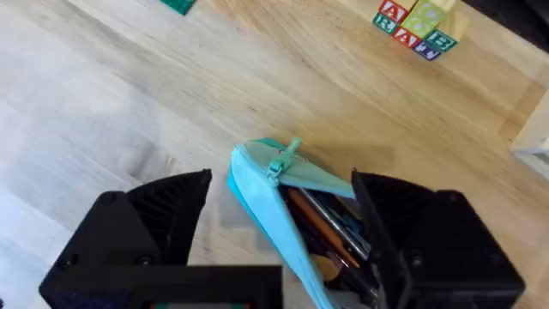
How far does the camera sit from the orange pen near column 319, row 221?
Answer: approximately 0.334 metres
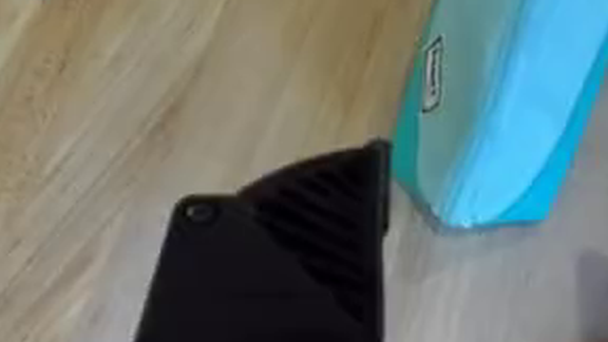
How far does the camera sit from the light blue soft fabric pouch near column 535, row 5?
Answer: approximately 0.285 metres
